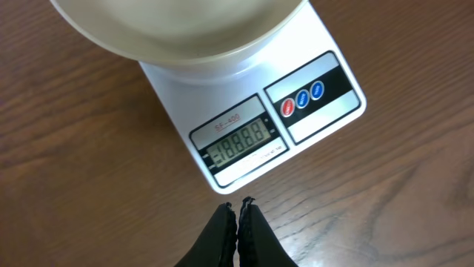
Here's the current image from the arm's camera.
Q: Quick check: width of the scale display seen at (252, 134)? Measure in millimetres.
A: 18 millimetres
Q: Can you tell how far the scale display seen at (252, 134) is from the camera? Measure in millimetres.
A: 201 millimetres
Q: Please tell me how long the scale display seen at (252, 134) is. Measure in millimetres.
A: 51 millimetres
